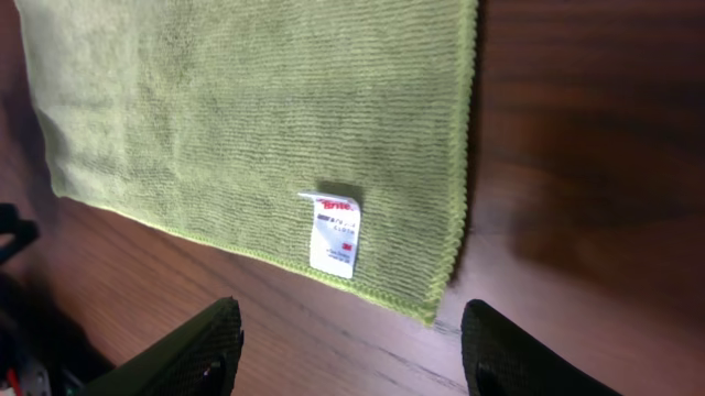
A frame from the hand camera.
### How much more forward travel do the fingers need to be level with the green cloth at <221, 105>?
9.0 centimetres

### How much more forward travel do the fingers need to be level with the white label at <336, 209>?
5.3 centimetres

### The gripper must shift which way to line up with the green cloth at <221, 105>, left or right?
Left

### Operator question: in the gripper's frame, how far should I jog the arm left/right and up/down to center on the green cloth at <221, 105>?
5.7 centimetres left and 4.2 centimetres up

